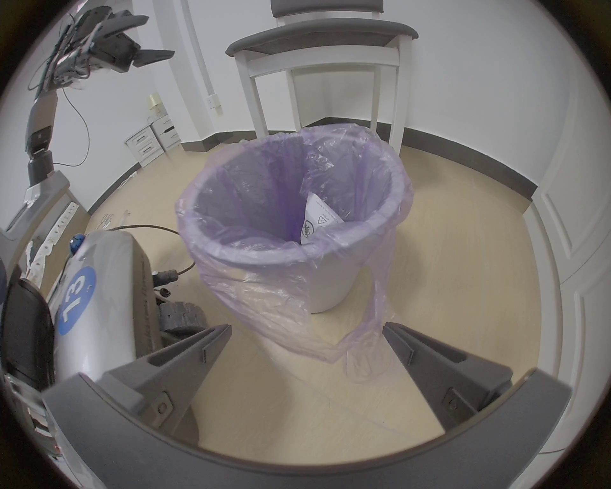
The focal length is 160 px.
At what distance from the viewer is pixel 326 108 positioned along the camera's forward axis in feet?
2.478

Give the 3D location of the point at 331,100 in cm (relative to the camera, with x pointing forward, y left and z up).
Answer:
(70.6, -13.9, 77.4)

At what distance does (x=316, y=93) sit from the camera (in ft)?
2.113

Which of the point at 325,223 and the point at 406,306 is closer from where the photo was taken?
the point at 325,223

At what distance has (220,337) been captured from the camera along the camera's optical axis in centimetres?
7.6

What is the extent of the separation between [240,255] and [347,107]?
38.30 inches

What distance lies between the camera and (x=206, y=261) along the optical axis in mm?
112

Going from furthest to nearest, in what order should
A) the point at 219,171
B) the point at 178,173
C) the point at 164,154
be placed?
the point at 164,154 → the point at 178,173 → the point at 219,171

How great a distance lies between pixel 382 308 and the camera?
284mm

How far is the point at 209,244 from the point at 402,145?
93.9 cm

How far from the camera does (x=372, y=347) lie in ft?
0.810

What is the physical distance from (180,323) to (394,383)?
0.360m

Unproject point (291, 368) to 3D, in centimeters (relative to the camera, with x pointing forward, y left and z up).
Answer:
(24.5, 2.5, -21.3)

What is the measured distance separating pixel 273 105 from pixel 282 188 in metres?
0.683

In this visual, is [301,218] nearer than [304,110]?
Yes

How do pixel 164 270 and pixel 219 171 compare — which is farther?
pixel 164 270

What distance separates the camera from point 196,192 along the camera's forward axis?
0.516 feet

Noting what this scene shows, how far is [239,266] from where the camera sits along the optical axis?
0.100m

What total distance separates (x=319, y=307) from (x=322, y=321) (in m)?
0.041

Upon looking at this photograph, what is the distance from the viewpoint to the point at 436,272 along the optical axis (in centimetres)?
30.4

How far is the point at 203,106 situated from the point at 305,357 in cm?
149.4

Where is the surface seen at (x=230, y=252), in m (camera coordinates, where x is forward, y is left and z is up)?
(0.102, 0.049, -0.005)

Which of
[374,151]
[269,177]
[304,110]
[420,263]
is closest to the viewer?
[374,151]
